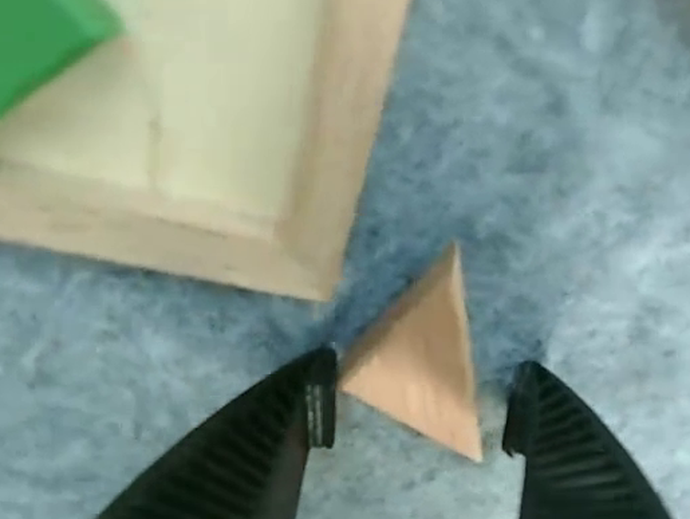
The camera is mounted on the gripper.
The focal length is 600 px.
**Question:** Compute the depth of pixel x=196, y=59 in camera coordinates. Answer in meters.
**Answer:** The depth is 0.08 meters.

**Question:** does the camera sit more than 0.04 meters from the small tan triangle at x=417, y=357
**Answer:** Yes

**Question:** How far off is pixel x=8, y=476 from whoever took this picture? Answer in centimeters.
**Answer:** The camera is 13 centimeters from pixel x=8, y=476.

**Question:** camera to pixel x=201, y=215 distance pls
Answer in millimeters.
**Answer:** That's 90 millimeters.

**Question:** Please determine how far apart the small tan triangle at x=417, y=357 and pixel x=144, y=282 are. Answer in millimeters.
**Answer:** Estimated: 49 millimeters.

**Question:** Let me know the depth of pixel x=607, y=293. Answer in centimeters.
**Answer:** It's 10 centimeters away.

